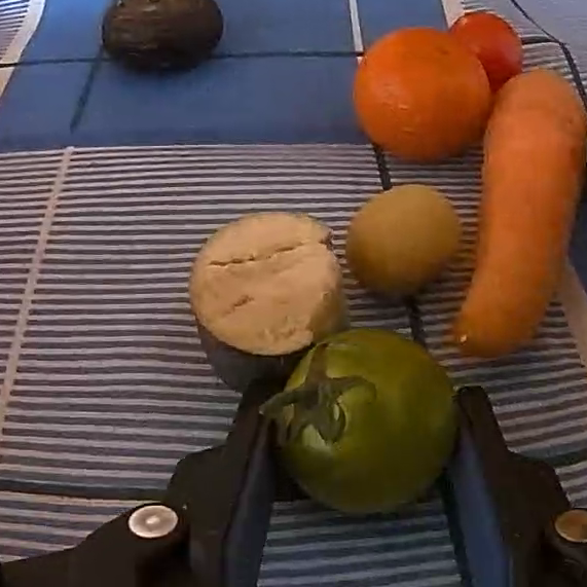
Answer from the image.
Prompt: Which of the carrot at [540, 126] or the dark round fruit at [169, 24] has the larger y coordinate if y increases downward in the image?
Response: The carrot.

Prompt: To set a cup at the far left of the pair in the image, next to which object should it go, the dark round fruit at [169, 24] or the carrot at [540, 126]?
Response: The dark round fruit.

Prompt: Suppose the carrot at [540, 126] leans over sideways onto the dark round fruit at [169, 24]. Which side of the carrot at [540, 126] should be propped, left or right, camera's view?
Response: Left.

